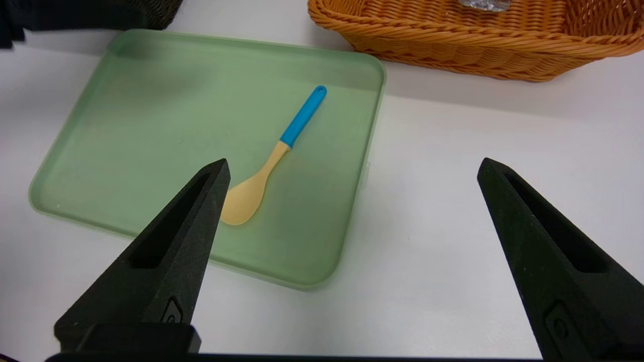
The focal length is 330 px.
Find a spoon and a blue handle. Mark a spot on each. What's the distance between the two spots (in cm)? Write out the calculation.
Spoon: pixel (244, 195), depth ≈ 34.3 cm
Blue handle: pixel (316, 97), depth ≈ 35.7 cm
Gap across the image ≈ 13.0 cm
Depth gap = 35.7 - 34.3 = 1.4 cm
Distance = sqrt(gap across the image^2 + depth gap^2) = sqrt(13.0^2 + 1.4^2) = 13.1 cm
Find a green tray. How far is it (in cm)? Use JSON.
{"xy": [191, 101], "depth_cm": 40.5}
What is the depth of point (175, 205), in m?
0.094
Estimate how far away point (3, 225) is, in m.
0.386
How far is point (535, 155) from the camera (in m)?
0.320
